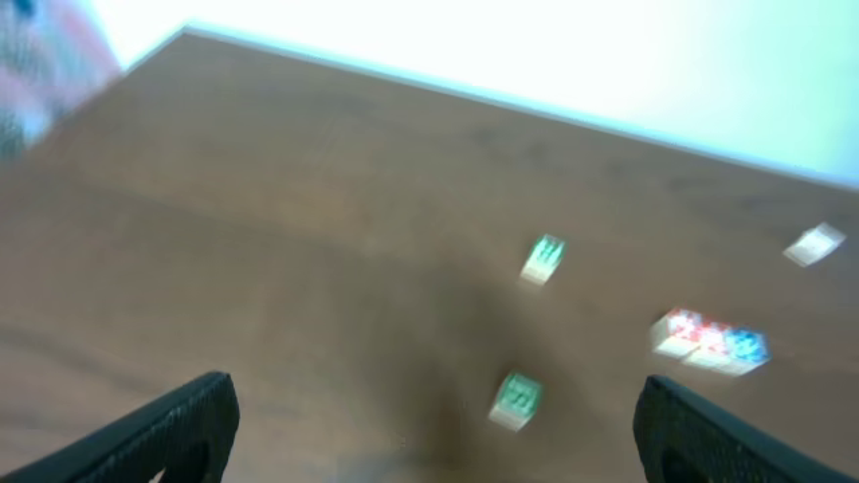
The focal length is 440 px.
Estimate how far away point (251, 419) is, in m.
0.36
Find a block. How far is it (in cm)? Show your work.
Location: (520, 391)
Edges: (504, 425), (528, 378)
Span in the image = √((528 − 504)² + (425 − 378)²) = 53 px
True span ≈ 4.8 cm
Depth = focal length × true span / span in the image = 440 × 4.8 / 53 = 39.8 cm
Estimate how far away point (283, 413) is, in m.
0.36
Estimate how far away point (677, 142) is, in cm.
67.1
